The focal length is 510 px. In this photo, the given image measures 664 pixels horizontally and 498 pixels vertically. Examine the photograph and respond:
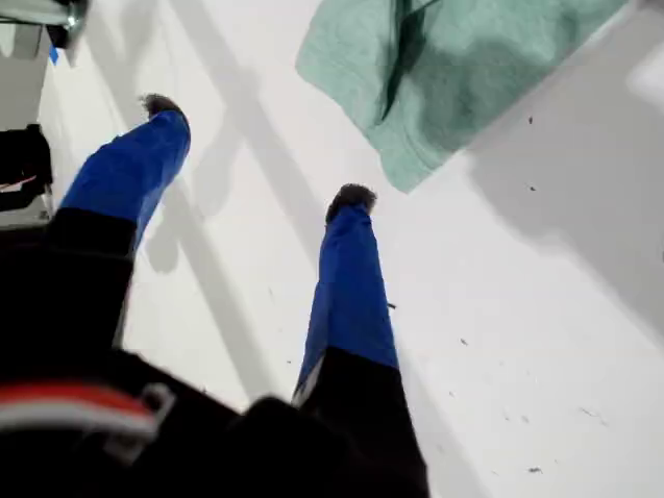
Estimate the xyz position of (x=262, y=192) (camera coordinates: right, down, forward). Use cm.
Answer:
(-5.3, -4.3, 38.3)

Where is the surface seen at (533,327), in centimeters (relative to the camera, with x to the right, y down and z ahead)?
(9.0, 3.5, 23.2)

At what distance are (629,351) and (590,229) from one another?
1.95 inches

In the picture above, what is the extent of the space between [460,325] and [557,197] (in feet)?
0.283

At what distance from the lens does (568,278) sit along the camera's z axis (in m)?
0.214

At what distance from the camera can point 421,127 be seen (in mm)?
253

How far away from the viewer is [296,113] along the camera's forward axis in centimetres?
32.8

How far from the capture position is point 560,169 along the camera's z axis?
8.06 inches

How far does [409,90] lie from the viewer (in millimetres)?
256

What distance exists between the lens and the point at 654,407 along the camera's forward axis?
19.9cm

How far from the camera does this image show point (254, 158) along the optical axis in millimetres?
379

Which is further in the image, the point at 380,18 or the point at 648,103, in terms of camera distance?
the point at 380,18

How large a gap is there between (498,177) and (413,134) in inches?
2.05

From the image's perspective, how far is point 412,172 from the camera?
0.871ft

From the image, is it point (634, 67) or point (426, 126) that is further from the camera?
point (426, 126)

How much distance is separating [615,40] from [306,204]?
20.5 centimetres

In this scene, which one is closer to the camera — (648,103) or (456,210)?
(648,103)

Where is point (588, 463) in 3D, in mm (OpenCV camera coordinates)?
(112, 94, 227)

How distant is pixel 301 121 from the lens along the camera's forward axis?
1.073 feet

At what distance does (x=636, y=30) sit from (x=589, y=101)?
0.087ft

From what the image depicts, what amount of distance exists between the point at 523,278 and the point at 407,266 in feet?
0.233
